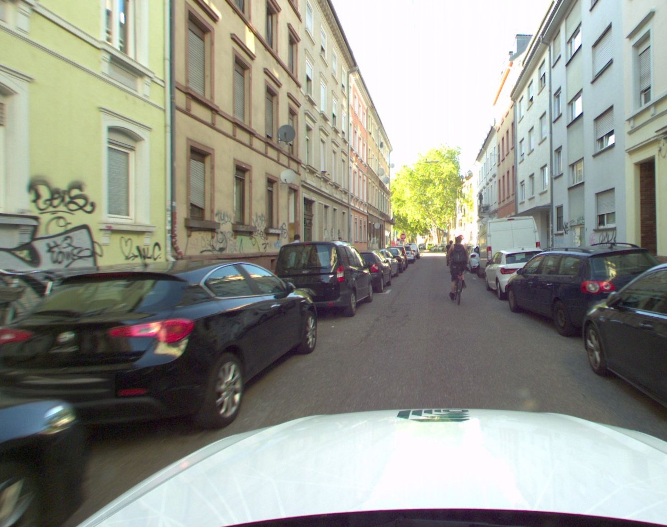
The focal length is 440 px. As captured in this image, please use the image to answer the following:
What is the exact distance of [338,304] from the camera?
9476 millimetres

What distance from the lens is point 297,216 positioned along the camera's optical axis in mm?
20203

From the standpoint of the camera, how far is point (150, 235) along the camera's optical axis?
1030 centimetres

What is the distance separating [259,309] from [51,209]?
4797mm

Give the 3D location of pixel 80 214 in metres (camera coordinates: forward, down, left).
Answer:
(8.50, -0.84, 4.14)

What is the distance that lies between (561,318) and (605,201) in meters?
8.76

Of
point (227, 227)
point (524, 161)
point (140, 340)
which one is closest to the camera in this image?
point (140, 340)

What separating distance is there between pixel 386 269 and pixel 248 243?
15.4 feet

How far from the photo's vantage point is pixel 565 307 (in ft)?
22.1

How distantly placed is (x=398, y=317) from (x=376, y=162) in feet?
126

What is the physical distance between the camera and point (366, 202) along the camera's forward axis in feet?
125

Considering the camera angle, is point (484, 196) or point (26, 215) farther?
point (484, 196)

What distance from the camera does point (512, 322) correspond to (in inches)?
321

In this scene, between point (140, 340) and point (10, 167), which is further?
point (10, 167)

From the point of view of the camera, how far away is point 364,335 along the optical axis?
7.63 meters

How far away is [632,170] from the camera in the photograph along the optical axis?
36.3 ft

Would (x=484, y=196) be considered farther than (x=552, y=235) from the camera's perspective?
Yes

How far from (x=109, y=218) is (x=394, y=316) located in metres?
5.83

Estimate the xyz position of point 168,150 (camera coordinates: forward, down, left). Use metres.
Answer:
(10.68, -2.51, 3.54)

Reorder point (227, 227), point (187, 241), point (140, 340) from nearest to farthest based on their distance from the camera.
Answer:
point (140, 340)
point (187, 241)
point (227, 227)

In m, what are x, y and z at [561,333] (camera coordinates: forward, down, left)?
(6.93, 1.20, -3.92)

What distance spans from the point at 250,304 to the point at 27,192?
4695 mm

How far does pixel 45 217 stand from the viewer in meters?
7.88
